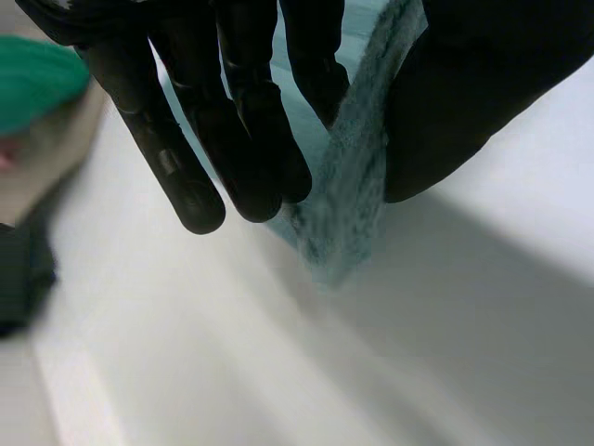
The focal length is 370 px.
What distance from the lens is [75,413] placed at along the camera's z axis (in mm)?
279

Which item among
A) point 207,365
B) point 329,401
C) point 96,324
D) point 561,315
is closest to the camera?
point 561,315

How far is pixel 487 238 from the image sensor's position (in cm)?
18.2

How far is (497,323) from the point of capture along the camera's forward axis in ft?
0.566

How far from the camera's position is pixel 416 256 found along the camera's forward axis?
19.3cm

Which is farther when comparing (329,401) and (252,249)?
(252,249)

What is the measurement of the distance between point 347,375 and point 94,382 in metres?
0.209

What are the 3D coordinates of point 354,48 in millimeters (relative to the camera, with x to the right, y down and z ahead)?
(38, -120, 245)

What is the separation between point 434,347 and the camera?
180 mm

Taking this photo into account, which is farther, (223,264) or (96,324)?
(96,324)

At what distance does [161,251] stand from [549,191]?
0.258 m

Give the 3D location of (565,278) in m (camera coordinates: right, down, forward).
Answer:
(0.121, 0.024, 0.163)

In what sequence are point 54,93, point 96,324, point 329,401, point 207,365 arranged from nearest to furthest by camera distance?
point 329,401 → point 207,365 → point 96,324 → point 54,93

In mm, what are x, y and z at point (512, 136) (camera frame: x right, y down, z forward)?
(109, -46, 184)

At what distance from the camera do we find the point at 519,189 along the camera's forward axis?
17.7 cm

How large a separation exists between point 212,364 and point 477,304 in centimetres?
16.4

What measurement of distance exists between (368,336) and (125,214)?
24.0 centimetres

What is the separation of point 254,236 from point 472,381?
5.85 inches

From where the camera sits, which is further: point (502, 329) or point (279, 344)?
point (279, 344)

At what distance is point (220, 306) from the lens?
0.245m

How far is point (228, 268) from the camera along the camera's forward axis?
24.9 centimetres

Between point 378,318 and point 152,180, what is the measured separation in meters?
0.225

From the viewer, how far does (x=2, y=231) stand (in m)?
0.360
